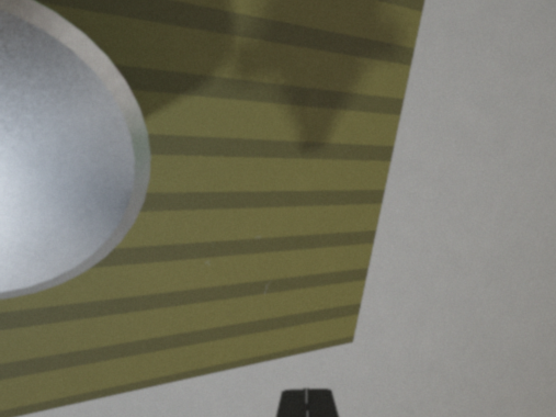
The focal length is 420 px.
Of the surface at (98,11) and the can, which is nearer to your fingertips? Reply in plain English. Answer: The hand is nearer to either the surface at (98,11) or the can, and that one is the can.
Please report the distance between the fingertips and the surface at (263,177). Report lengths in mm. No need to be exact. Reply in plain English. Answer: The straight-line distance between the gripper tips and the surface at (263,177) is 150 mm.
